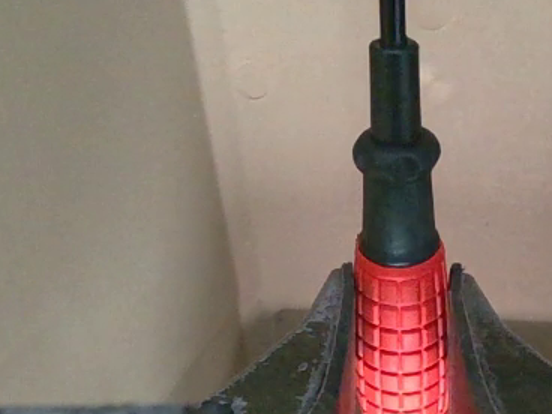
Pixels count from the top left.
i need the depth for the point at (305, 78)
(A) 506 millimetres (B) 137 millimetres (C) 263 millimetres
(C)
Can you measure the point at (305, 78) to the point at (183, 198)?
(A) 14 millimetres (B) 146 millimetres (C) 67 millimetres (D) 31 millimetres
(C)
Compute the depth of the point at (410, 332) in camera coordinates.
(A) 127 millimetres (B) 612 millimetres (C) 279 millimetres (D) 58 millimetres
(A)
